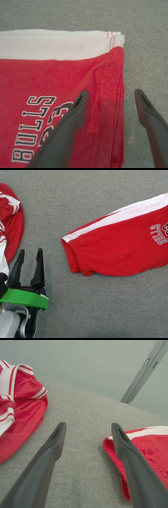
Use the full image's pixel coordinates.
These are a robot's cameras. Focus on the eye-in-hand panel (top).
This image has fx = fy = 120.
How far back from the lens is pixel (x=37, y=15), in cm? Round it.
about 16 centimetres
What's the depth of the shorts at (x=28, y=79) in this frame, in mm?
about 131 millimetres
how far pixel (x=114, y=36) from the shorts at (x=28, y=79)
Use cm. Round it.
about 10 centimetres
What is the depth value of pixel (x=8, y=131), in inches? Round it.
about 5 inches
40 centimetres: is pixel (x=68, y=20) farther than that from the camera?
no
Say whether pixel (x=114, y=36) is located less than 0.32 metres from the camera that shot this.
yes
